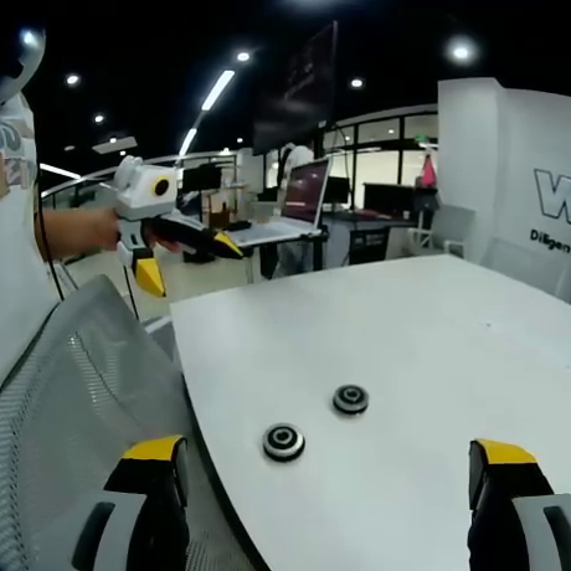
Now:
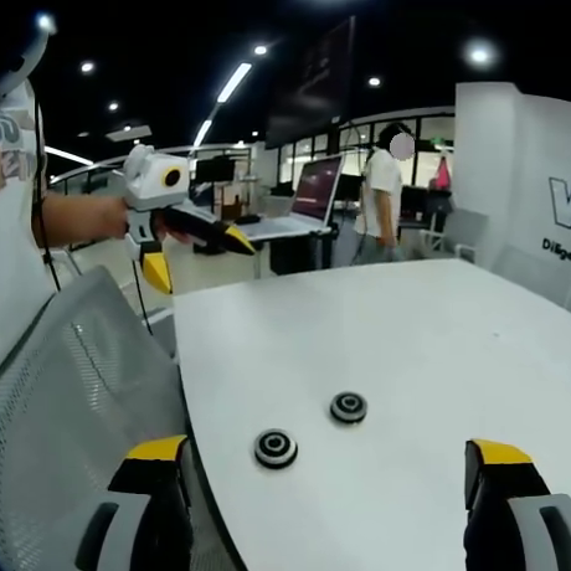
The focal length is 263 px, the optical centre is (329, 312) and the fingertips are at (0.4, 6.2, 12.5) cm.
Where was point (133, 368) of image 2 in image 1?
[136, 374]
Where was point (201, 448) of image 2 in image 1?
[208, 445]
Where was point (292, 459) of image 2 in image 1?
[300, 452]
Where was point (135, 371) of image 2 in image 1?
[139, 378]
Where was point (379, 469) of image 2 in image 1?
[383, 458]
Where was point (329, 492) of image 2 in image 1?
[337, 481]
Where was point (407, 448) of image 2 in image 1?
[410, 437]
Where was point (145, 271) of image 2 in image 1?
[138, 277]
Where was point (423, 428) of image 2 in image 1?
[424, 418]
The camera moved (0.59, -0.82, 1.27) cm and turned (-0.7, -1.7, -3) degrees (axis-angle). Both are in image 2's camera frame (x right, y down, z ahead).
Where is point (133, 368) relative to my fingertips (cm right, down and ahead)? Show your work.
Match in image 1: (136, 374)
Lens distortion: too large to triangulate
Depth by eye: about 23.4 cm
Right of the camera: about -22.4 cm
Down from the camera: about 6.3 cm
Offset = (right, down, depth) - fingertips = (-22.4, 6.3, 23.4) - (0.4, 6.2, 12.5) = (-22.8, 0.1, 10.9) cm
Between the fingers? no
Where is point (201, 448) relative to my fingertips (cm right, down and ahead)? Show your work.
Match in image 1: (208, 445)
Lens distortion: too large to triangulate
Depth by eye: about 23.1 cm
Right of the camera: about -13.7 cm
Down from the camera: about 14.6 cm
Offset = (right, down, depth) - fingertips = (-13.7, 14.6, 23.1) - (0.4, 6.2, 12.5) = (-14.1, 8.4, 10.6) cm
Between the fingers? no
